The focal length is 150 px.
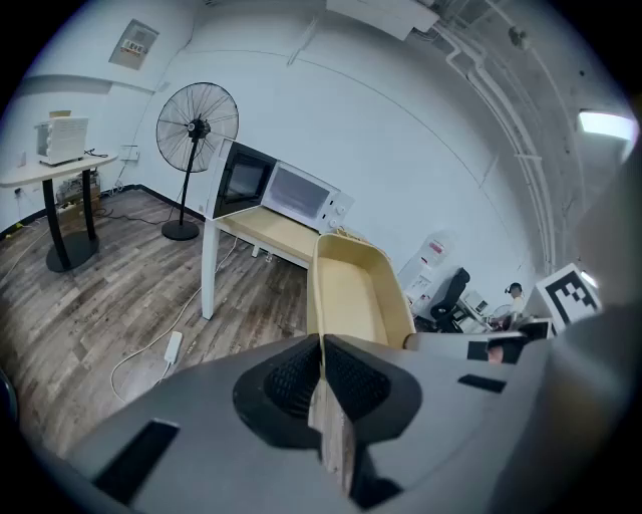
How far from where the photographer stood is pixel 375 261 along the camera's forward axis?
202mm

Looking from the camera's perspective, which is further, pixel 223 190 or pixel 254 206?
pixel 254 206

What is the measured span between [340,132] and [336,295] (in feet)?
5.22

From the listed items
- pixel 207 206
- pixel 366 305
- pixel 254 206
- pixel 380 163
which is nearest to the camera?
pixel 366 305

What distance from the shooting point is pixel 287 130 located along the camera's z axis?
116.9 cm

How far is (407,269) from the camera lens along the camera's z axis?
1.78 meters

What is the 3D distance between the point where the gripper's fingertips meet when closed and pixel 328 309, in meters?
0.06

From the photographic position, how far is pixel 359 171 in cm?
132.5

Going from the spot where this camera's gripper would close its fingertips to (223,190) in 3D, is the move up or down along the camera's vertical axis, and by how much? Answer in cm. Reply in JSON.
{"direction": "up", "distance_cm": 26.2}

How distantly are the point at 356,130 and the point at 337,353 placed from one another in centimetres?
170.3

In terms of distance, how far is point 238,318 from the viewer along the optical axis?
3.187 ft

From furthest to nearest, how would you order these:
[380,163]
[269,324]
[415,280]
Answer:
[415,280]
[380,163]
[269,324]

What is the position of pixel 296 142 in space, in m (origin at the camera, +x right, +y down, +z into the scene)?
(-0.231, -1.091, 1.214)

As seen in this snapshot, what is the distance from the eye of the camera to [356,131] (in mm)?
1172

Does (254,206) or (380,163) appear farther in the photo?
(380,163)

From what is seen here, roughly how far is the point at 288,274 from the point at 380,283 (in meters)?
1.58

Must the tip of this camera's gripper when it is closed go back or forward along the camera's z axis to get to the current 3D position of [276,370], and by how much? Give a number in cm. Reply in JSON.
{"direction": "back", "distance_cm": 4.6}

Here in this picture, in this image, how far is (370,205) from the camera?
1.46 m

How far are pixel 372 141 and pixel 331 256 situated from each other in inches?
62.50

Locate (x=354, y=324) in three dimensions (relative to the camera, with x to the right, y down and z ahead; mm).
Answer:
(39, 77, 164)

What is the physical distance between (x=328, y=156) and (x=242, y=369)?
5.193ft

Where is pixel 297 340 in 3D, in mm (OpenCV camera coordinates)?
(-17, 59, 100)

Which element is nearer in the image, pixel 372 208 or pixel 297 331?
pixel 297 331

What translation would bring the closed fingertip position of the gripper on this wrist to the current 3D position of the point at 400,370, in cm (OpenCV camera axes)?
(3.0, 0.1, -5.2)

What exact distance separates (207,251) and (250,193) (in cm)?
32.5

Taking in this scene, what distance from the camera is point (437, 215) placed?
4.907 feet

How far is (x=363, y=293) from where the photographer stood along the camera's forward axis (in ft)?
0.63
